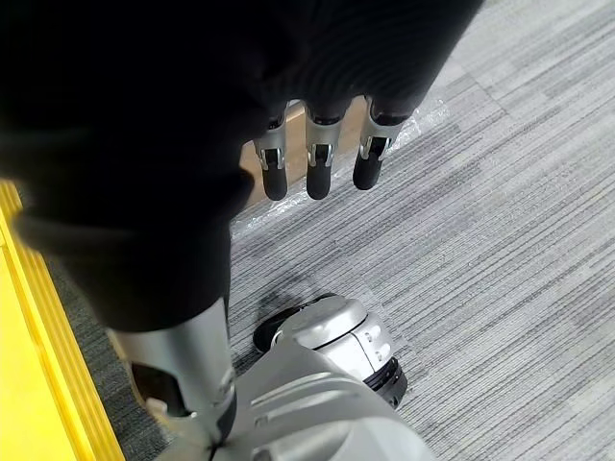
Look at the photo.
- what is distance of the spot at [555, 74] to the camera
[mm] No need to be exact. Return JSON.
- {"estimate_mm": 605}
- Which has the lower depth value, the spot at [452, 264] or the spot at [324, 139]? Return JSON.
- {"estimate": "spot at [324, 139]"}
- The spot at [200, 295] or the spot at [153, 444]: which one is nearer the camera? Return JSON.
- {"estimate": "spot at [200, 295]"}
